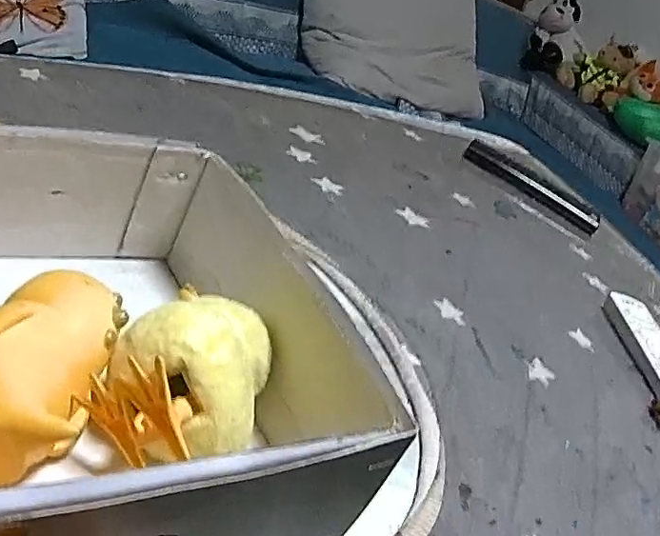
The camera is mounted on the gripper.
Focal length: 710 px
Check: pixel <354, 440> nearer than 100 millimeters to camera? No
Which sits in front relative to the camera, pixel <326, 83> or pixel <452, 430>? pixel <452, 430>
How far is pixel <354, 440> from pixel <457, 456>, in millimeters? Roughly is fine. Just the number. 139
